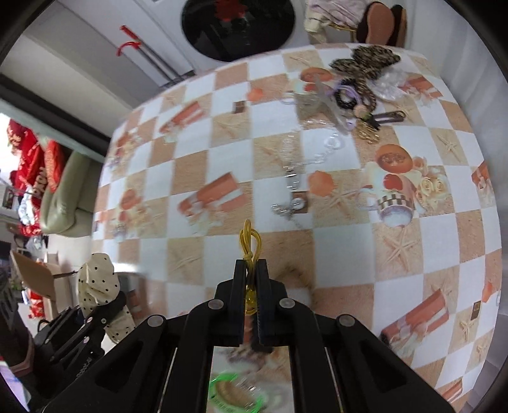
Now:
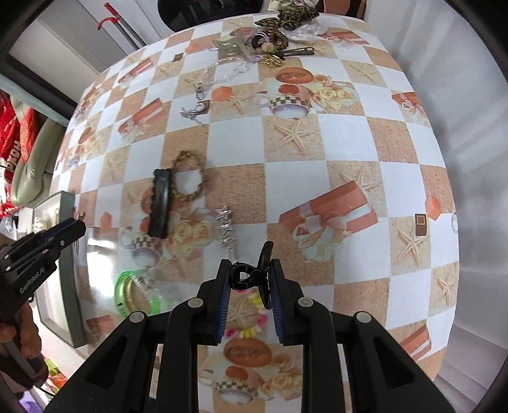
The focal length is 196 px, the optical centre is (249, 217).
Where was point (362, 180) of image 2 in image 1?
[445, 286]
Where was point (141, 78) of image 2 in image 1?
[193, 132]
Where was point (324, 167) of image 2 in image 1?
[421, 281]
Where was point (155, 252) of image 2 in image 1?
[258, 361]
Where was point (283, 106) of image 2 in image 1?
[390, 208]
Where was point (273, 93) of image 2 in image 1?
[379, 189]
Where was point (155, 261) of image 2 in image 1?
[257, 367]
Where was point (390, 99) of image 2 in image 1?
[470, 182]
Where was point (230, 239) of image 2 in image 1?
hidden
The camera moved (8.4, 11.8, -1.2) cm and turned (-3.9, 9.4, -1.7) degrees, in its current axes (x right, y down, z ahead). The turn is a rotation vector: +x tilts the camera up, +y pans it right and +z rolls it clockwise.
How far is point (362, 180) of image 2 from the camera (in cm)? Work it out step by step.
Same point in image 1: (445, 286)
Lens distortion: too large to triangulate
Depth ≈ 18.2 cm
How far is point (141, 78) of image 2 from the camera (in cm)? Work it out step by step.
Same point in image 1: (193, 132)
Lens distortion: too large to triangulate
Depth ≈ 27.4 cm
